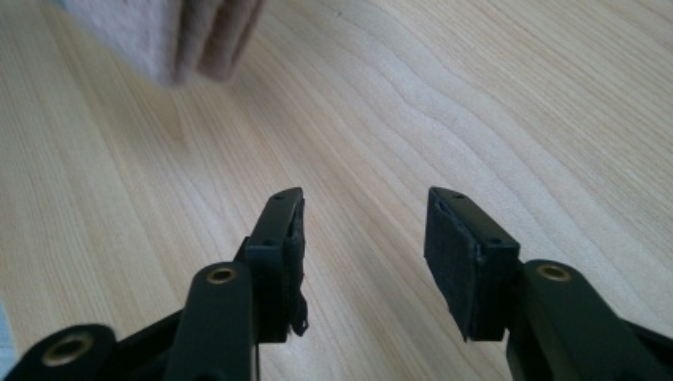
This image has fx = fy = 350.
Operator: Could you estimate how far the surface at x=469, y=126 is from the camera? Round it. Reply in plain English.
Robot: The camera depth at the surface at x=469, y=126 is 16 centimeters.
Operator: Identify the one closer to the camera: the surface at x=116, y=67 or the surface at x=257, y=181. Reply in plain English.
Robot: The nearer to the camera, of the surface at x=116, y=67 and the surface at x=257, y=181, is the surface at x=257, y=181.
Operator: I need the depth offset of the surface at x=359, y=110 relative to the surface at x=269, y=307, please. Round it. Reply in plain English.
Robot: The surface at x=359, y=110 is more remote from the camera than the surface at x=269, y=307 by 10 centimeters.
Operator: what is distance of the surface at x=70, y=345 to the camera
Round it. Reply in plain English.
Robot: The distance from the camera to the surface at x=70, y=345 is 5 centimeters.
Operator: Estimate, in the real 3D scene, the distance from the surface at x=572, y=191 to the surface at x=469, y=126. Round it. Reply in plain English.
Robot: Taking depth into account, the surface at x=572, y=191 and the surface at x=469, y=126 are 5 centimeters apart.
Operator: depth from camera for the surface at x=572, y=191
Round it. Reply in plain English.
Robot: The camera's distance to the surface at x=572, y=191 comes out to 15 centimeters.
Operator: Length of the straight line joining the surface at x=116, y=67 and the surface at x=257, y=181? Round it. Reply in plain English.
Robot: The surface at x=116, y=67 and the surface at x=257, y=181 are 13 centimeters apart.
Operator: distance between the surface at x=359, y=110 and the surface at x=269, y=307? Round it. Reply in plain English.
Robot: From the surface at x=359, y=110 to the surface at x=269, y=307 it is 12 centimeters.
